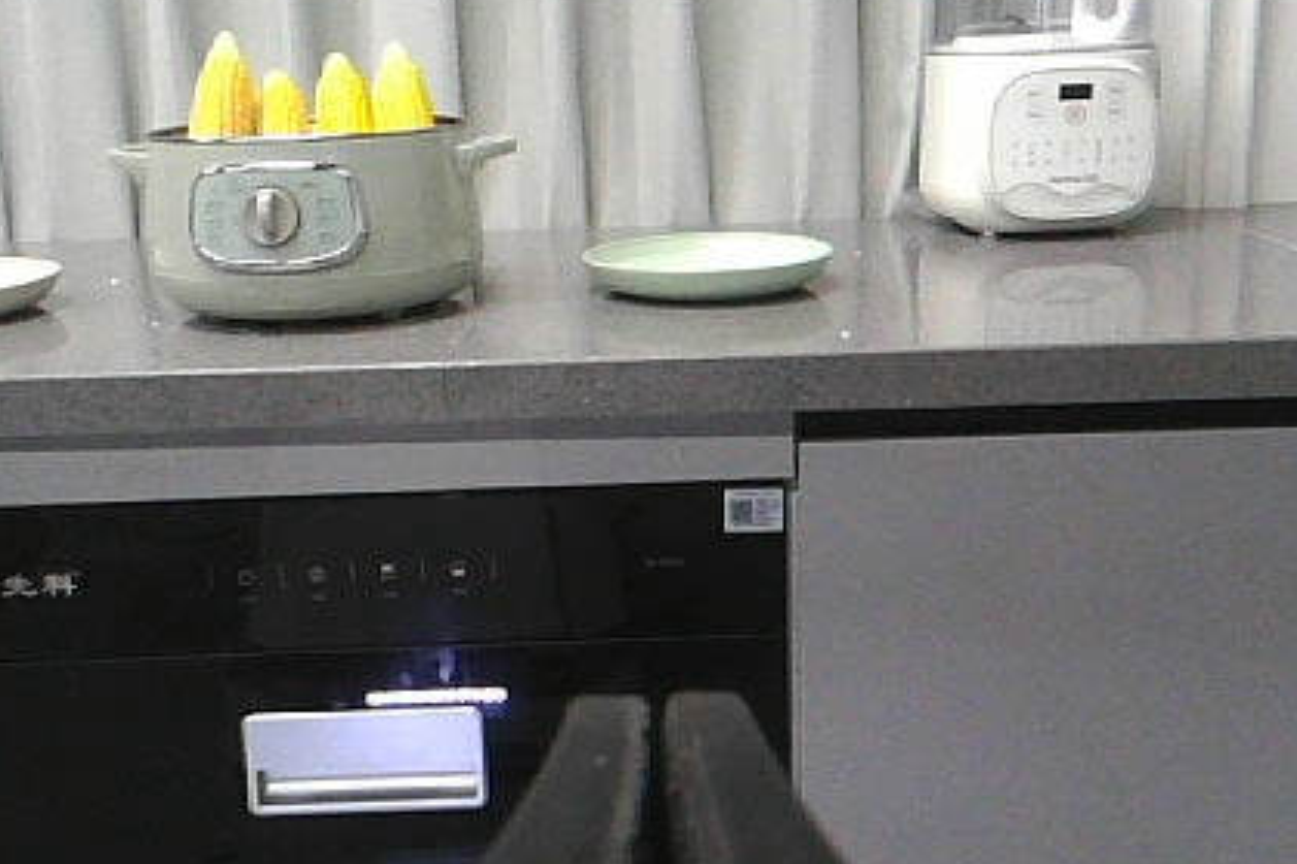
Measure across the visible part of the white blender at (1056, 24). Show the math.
Actual span ≈ 21.8 cm
Endpoints: (927, 24), (1149, 24)
Span in pixels = 1149 − 927 = 222 px
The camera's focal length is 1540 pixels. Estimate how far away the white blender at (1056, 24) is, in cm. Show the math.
Distance from the camera = focal length × actual span ÷ span in pixels = 1540 × 21.8 ÷ 222 = 151.2 cm
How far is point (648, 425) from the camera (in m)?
1.005
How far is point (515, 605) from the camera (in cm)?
103.9
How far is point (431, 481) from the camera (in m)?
1.014
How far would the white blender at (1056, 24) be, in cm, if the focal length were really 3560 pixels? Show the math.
Distance from the camera = focal length × actual span ÷ span in pixels = 3560 × 21.8 ÷ 222 = 349.6 cm
